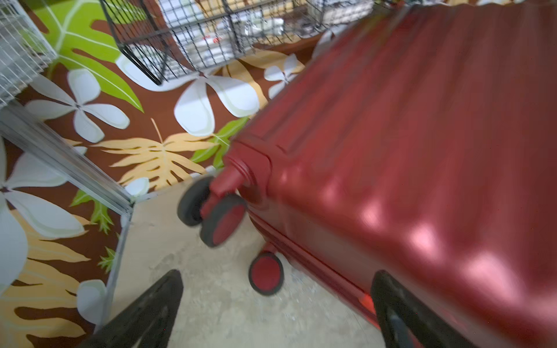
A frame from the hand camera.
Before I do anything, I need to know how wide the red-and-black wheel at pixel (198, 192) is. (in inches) 0.8
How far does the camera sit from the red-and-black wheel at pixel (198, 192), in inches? 7.2
